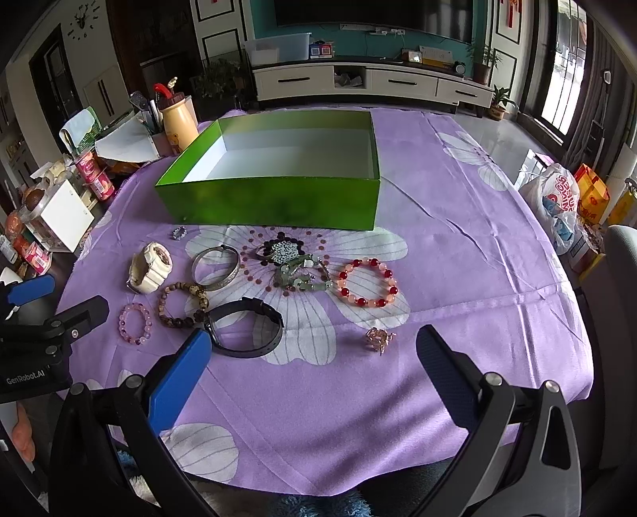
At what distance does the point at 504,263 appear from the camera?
0.239 m

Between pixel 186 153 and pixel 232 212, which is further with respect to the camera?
pixel 186 153

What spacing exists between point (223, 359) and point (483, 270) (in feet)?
0.966

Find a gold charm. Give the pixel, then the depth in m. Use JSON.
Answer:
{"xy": [380, 338], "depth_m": 0.195}

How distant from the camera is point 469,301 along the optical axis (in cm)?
21.7

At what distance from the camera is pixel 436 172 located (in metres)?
0.351

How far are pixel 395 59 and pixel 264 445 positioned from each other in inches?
90.17

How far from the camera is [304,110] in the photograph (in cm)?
35.0

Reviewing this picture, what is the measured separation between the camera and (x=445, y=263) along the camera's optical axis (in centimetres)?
24.7

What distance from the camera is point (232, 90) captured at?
152.6 cm

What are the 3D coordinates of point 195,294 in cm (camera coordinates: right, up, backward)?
(-12.9, -3.8, -23.9)

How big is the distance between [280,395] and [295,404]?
0.59 inches

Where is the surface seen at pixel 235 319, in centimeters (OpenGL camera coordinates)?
(-7.8, -6.0, -22.6)

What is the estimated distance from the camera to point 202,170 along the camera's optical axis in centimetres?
35.8

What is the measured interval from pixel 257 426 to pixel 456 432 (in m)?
0.169

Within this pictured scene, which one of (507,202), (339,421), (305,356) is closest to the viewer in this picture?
(339,421)

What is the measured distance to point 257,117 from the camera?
1.196ft

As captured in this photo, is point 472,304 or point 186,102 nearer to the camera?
point 472,304
